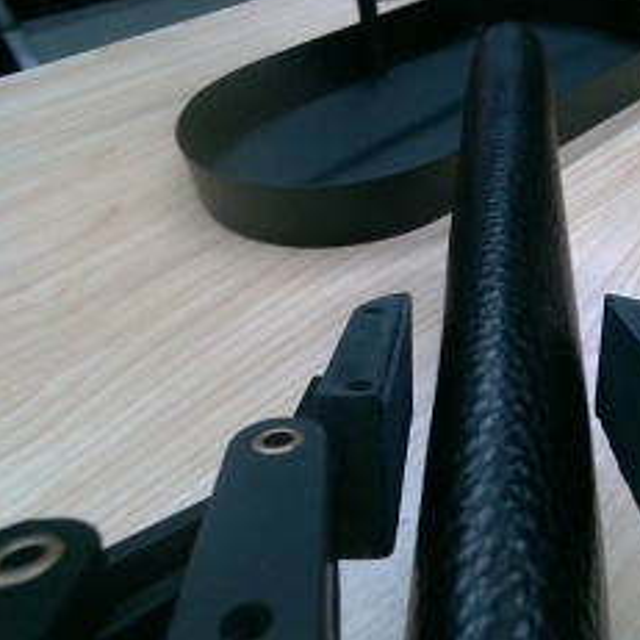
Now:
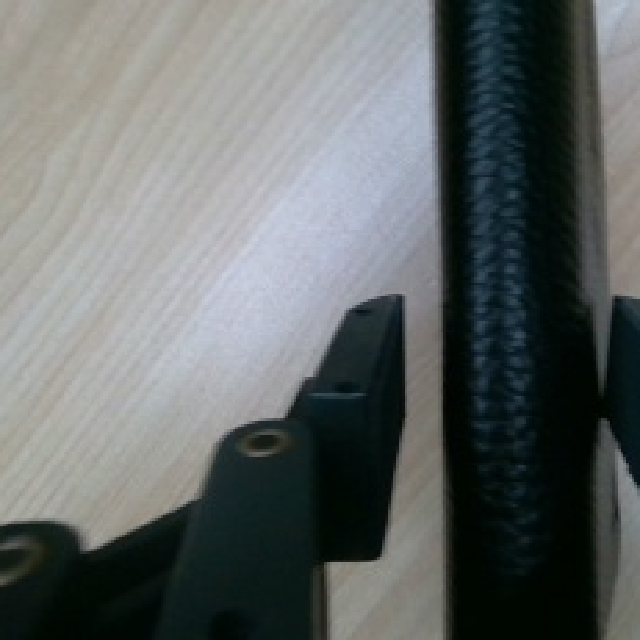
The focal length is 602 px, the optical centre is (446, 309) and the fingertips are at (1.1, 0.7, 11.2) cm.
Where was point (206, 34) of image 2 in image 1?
[242, 306]
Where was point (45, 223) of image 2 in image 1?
[15, 430]
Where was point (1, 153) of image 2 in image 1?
[9, 370]
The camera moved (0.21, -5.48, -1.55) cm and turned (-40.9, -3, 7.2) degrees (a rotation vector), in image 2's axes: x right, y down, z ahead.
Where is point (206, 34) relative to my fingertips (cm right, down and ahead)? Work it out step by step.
Match in image 1: (242, 306)
Lens distortion: small
Corrected for the turn = (242, 306) rotated by (40.9, 3, -7.2) degrees = (191, -173)
Parallax in y = -173 - 34 = -207 px
Pixels from centre = -173 - 309 = -482 px
Depth = (focal length × move down - pixels from centre × move ahead) / parallax = (602 × (-5.48) - (-482) × (-1.55)) / (-207) = (-3298.96 - 747.1) / (-207) = -4046.06 / (-207) = 19.5 cm
Right of the camera = (x - centre x) × depth / focal length = (206 - 446) × 19.5 / 602 = -7.8 cm
Down from the camera = (y - centre y) × depth / focal length = (34 - 309) × 19.5 / 602 = -8.9 cm
From the fingertips = (right, down, depth) - fingertips = (-7.8, -8.9, 19.5) - (1.1, 0.7, 11.2) = (-8.9, -9.6, 8.3) cm
If I closed now, would that point be between the fingertips? no
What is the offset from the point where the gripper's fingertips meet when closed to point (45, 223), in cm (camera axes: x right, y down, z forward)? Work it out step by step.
Match in image 1: (15, 430)
Lens distortion: small
Corrected for the turn = (15, 430) rotated by (40.9, 3, -7.2) degrees = (17, 33)
Parallax in y = 33 - 223 = -190 px
Pixels from centre = 33 - 309 = -276 px
Depth = (focal length × move down - pixels from centre × move ahead) / parallax = (602 × (-5.48) - (-276) × (-1.55)) / (-190) = (-3298.96 - 427.8) / (-190) = -3726.76 / (-190) = 19.6 cm
Right of the camera = (x - centre x) × depth / focal length = (45 - 446) × 19.6 / 602 = -13.1 cm
Down from the camera = (y - centre y) × depth / focal length = (223 - 309) × 19.6 / 602 = -2.8 cm
From the fingertips = (right, down, depth) - fingertips = (-13.1, -2.8, 19.6) - (1.1, 0.7, 11.2) = (-14.2, -3.5, 8.4) cm
If I closed now, would that point be between the fingertips? no
